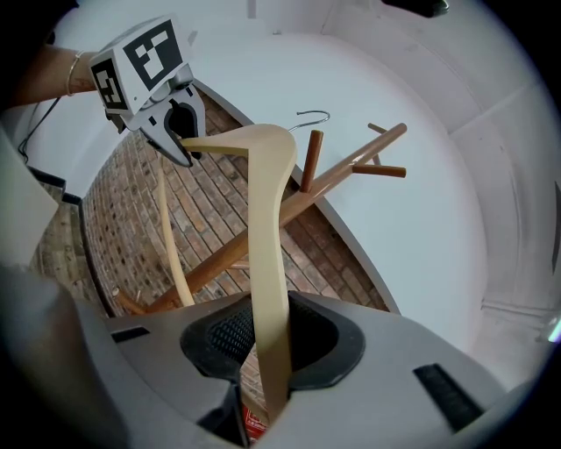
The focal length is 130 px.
Tell me which of point (353, 218) and point (192, 280) sits nearer to the lens.
Answer: point (192, 280)
Looking at this photo, what's the depth of point (170, 180)?
Answer: 19.7 inches
Work out how far point (192, 142) is from the camera's viewpoint.
Answer: 5.8 inches
I'd like the distance from the camera to point (349, 240).
Answer: 16.7 inches
How much distance lies between point (192, 142) and point (349, 240), point to point?
Answer: 19.1 inches
